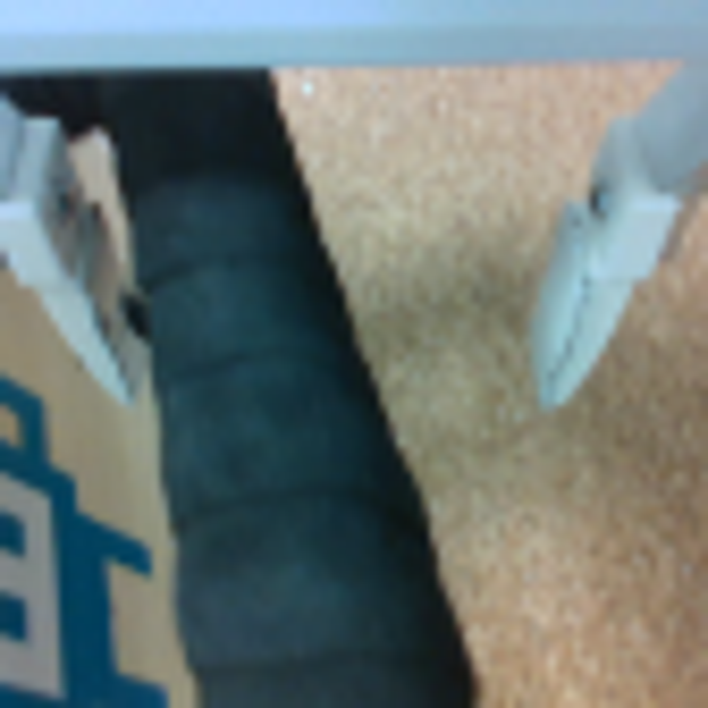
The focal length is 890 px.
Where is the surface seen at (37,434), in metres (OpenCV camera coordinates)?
(-0.066, 0.016, 0.181)

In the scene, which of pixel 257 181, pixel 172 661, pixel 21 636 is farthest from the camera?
pixel 172 661

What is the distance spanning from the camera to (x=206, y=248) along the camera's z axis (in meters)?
0.115

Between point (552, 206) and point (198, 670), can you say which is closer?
point (198, 670)

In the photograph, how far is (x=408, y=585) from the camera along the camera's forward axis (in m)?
0.093

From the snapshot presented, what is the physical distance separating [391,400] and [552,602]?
7.9 cm

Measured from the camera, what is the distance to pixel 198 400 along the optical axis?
105mm

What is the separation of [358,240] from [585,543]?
132 millimetres

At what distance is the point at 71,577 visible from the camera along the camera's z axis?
0.169m

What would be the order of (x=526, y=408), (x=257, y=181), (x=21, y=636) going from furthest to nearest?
(x=526, y=408) > (x=21, y=636) > (x=257, y=181)

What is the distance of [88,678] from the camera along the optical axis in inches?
6.30

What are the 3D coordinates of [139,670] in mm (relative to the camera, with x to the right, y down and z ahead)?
(-43, 61, 173)

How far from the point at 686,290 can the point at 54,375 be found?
0.179 meters

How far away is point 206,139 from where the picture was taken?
125 mm

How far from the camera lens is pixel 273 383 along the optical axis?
0.338ft

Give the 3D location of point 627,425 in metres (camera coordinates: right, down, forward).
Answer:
(0.076, 0.020, 0.256)

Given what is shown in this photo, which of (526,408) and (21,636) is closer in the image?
(21,636)

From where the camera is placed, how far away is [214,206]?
11.9 cm

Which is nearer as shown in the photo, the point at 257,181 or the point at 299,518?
the point at 299,518

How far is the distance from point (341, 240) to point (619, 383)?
0.112 metres

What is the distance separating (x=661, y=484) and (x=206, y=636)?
183 millimetres

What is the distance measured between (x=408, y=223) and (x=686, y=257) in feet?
0.306

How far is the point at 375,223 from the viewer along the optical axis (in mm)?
316
